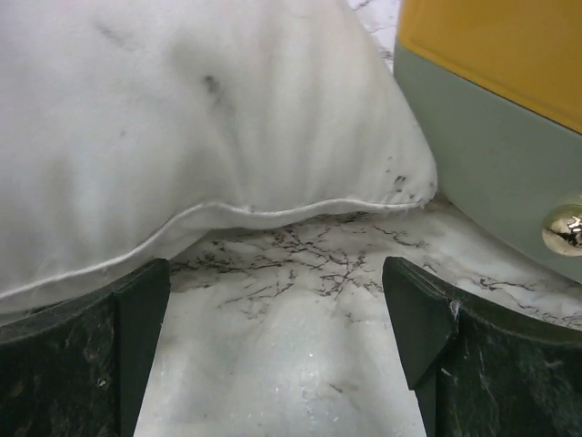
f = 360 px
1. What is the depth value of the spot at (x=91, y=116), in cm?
It's about 10.3 cm away.
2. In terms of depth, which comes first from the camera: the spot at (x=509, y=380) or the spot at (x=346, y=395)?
The spot at (x=509, y=380) is nearer.
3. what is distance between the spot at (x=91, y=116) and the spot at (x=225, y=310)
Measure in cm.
11.8 cm
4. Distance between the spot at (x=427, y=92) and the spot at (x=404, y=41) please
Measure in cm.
2.8 cm
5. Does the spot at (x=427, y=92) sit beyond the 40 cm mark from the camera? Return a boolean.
False
